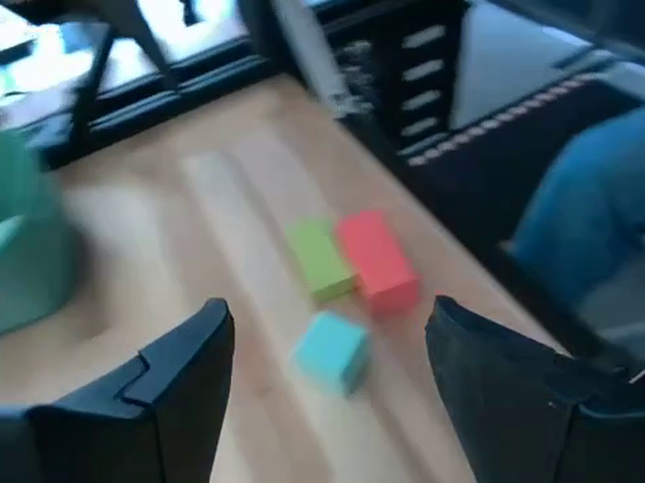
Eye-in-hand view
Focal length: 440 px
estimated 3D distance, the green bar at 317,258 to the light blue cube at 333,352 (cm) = 7.5
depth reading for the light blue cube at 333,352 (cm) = 23.3
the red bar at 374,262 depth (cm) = 26.5
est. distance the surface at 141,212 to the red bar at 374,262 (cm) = 21.4
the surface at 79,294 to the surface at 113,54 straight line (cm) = 23.5
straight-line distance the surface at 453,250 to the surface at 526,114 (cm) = 159.1
